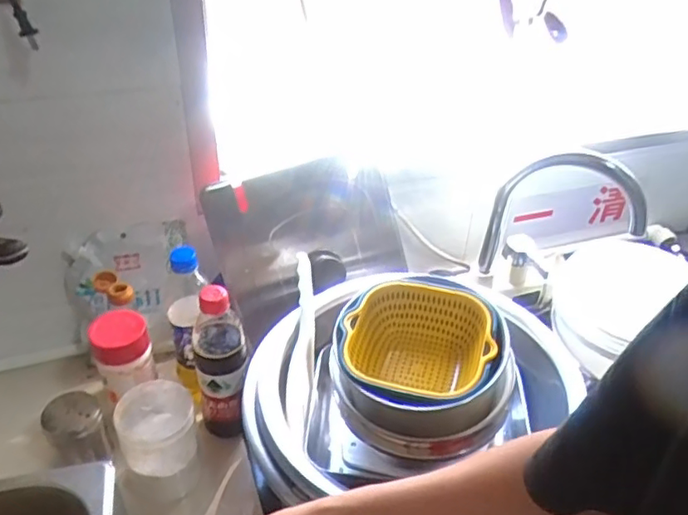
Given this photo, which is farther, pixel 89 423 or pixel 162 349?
pixel 162 349

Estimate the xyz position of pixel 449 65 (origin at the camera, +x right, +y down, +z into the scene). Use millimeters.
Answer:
(81, -147, 469)

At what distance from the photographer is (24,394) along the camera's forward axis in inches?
35.05

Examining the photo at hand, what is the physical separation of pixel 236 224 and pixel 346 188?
0.157 m

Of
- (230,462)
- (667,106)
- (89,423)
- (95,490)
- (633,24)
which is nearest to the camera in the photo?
(95,490)

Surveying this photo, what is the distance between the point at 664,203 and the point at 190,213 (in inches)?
33.24

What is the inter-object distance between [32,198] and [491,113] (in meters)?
0.572

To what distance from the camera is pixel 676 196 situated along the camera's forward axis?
112.3 centimetres

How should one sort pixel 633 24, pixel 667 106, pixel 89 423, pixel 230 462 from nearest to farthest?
pixel 633 24
pixel 89 423
pixel 230 462
pixel 667 106

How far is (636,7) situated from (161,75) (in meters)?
0.510

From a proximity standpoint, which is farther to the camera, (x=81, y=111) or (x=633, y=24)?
(x=81, y=111)

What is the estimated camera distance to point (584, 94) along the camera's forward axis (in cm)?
69.8

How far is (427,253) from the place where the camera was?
1.011 metres

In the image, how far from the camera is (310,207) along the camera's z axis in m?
0.865

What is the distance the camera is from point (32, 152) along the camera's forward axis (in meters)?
0.764

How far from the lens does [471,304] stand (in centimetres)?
65.7

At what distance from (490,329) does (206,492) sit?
0.416m

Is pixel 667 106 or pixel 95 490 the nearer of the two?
pixel 95 490

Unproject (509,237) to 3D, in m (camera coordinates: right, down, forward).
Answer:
(0.303, -0.037, 1.122)

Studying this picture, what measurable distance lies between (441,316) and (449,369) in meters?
0.059

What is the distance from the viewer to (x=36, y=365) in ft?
2.900

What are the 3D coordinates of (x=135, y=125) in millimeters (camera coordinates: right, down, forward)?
(-259, -165, 764)

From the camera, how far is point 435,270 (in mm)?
1053
